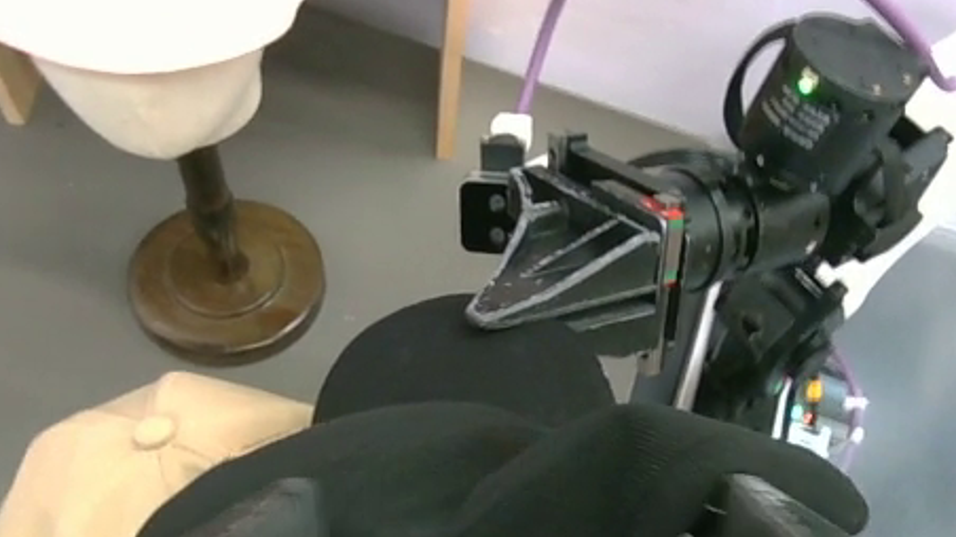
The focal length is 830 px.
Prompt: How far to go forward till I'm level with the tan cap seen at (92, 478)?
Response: 9.8 centimetres in the pointing direction.

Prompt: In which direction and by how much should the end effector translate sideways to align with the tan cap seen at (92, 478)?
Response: Should be 16.6 centimetres to the left.

